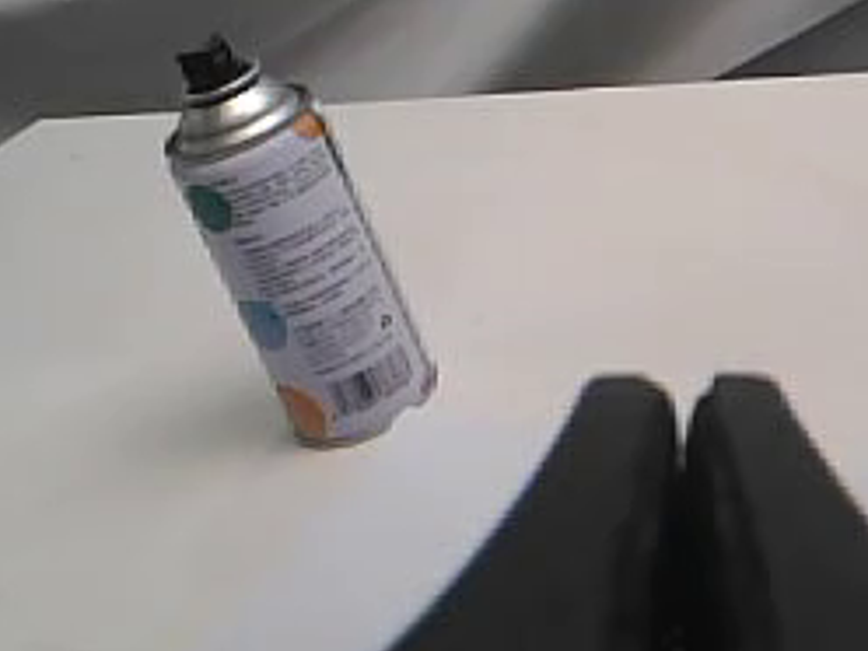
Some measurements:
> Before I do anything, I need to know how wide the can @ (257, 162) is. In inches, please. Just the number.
2.3
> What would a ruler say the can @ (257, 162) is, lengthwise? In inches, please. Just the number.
6.3
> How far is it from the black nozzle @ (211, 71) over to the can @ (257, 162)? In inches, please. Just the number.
1.5
